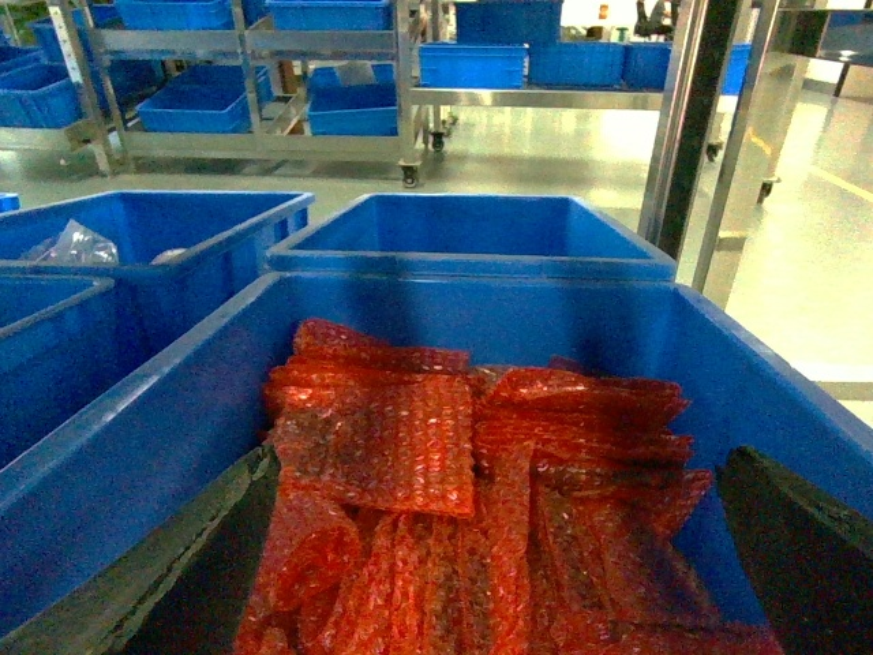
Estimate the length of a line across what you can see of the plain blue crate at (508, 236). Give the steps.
Physical size ~ 35.7 cm
Endpoints: (298, 233), (640, 238)
Apparent size = sqrt((640 - 298)**2 + (238 - 233)**2) = 342 px
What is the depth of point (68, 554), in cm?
21.4
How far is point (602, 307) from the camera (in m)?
0.467
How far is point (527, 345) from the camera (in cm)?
48.0
